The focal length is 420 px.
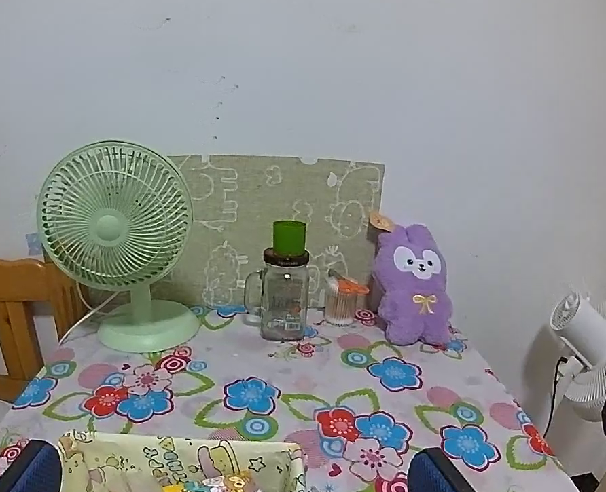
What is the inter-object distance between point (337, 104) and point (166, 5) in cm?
35.5

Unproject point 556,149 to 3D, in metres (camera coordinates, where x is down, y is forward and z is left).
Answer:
(-0.237, 0.792, -0.565)

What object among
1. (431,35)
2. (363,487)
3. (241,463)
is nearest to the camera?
(241,463)

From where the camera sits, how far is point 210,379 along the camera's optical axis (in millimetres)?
545

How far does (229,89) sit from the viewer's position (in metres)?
0.698

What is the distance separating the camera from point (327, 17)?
68.2cm

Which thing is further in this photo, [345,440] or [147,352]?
[147,352]

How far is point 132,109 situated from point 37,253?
0.342 meters

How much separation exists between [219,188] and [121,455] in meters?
0.534

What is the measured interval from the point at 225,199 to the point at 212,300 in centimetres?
20.1

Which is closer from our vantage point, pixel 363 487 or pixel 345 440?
pixel 363 487

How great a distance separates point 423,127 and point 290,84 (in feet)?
0.841

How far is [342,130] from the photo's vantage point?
29.20 inches

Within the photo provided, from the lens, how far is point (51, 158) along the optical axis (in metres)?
0.675

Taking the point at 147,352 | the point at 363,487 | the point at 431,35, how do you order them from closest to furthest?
the point at 363,487, the point at 147,352, the point at 431,35

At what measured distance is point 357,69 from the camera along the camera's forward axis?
0.714 m

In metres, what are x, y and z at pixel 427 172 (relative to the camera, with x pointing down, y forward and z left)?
(-0.148, 0.778, -0.242)

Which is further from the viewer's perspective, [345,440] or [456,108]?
[456,108]

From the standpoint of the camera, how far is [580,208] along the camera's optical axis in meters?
0.833

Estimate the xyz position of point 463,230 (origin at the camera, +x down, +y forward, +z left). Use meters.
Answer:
(-0.042, 0.815, -0.329)

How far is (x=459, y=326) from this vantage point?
2.855 feet

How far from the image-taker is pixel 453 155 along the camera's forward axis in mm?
775

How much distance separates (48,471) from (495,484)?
1.503 feet
